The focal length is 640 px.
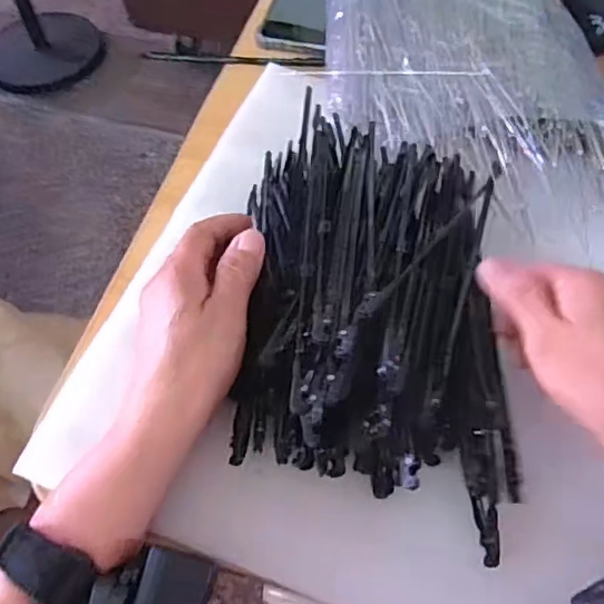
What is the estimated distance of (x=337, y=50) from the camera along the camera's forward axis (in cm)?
50.9

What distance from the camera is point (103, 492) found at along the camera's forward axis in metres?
0.30

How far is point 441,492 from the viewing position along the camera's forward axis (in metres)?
0.35

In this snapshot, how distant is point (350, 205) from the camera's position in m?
0.39

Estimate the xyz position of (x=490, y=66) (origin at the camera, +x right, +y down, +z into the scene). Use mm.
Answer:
(136, -169, 459)

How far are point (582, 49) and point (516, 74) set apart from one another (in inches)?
3.03

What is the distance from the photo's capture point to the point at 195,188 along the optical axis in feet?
1.53

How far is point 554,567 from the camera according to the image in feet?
1.04

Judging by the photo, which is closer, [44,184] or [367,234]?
[367,234]

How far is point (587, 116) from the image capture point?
44.5 centimetres

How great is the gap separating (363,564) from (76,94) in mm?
1517

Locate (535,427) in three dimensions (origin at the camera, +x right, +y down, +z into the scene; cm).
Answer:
(12.4, 6.7, 34.1)

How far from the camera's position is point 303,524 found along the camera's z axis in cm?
34.9

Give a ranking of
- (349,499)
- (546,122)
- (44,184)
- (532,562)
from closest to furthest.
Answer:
1. (532,562)
2. (349,499)
3. (546,122)
4. (44,184)

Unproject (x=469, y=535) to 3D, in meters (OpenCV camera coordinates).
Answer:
(0.088, 0.123, 0.337)

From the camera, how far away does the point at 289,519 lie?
35.0cm

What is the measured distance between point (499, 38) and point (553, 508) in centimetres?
33.7

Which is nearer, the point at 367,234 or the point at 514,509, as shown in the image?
the point at 514,509

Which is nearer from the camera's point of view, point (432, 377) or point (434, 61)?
point (432, 377)

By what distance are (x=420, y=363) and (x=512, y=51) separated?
26.4cm

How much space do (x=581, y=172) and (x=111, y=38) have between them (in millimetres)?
1470

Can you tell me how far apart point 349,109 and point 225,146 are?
0.321ft

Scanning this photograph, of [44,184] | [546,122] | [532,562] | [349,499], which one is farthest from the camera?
[44,184]
